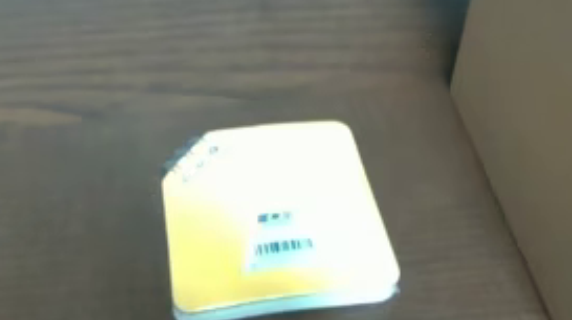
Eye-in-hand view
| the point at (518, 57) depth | 0.246 m |
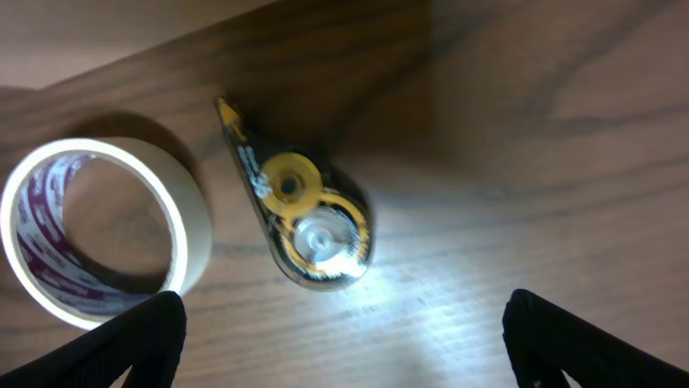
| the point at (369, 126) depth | 0.158 m |
